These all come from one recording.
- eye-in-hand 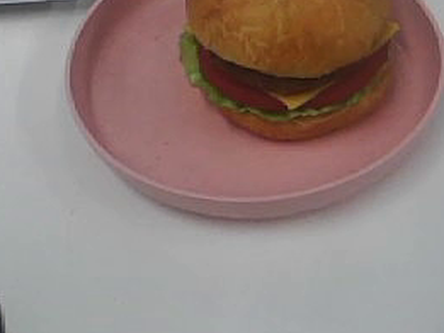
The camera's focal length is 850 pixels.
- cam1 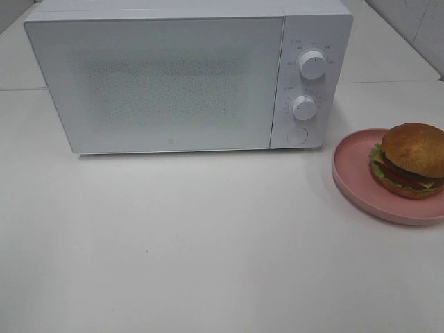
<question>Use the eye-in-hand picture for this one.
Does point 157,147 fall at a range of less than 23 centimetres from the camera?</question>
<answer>no</answer>
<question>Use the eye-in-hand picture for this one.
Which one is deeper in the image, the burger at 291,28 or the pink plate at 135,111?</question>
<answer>the pink plate</answer>
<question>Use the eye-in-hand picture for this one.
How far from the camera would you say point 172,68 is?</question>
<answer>approx. 48.9 centimetres</answer>
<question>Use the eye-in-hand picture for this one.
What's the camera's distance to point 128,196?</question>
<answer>approx. 44.0 centimetres</answer>
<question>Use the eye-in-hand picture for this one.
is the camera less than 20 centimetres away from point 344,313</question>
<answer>no</answer>
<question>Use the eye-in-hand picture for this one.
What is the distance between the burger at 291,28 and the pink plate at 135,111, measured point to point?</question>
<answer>approx. 11.9 centimetres</answer>
